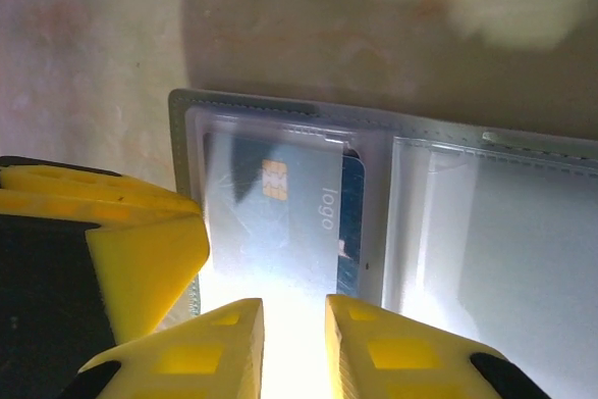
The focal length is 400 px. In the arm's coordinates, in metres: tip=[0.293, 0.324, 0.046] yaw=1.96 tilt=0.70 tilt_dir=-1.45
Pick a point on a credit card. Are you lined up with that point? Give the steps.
Credit card: at (265, 221)
Spot straight below the gripper: (339, 278)
Gap right in the image ≈ -0.025 m
Gap up in the image ≈ 0.011 m
Image right, in the arm's axes = (cos(yaw), sin(yaw)) = (cos(1.96), sin(1.96)) = (-0.379, 0.925)
Image up, in the arm's axes = (-sin(yaw), cos(yaw)) = (-0.925, -0.379)
Move = gap right · image right + gap up · image up = -0.025 · (-0.379, 0.925) + 0.011 · (-0.925, -0.379) = (-0.001, -0.027) m
Goal = tip + move = (0.293, 0.324) + (-0.001, -0.027) = (0.292, 0.297) m
Length of the move = √((-0.001)² + (-0.027)²) = 0.027 m
Lined up (within 0.02 m)? 0.027 ≥ 0.02, so no
